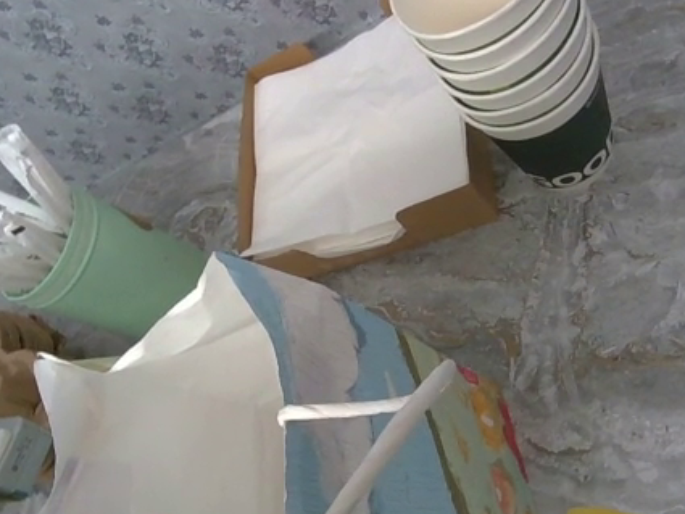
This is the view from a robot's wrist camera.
Point to any stacked cups.
=> <523, 45>
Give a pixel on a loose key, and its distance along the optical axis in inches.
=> not in frame
Answer this for the image: the surface at <526, 260> closer to the camera than the surface at <228, 91>? (yes/no)
=> yes
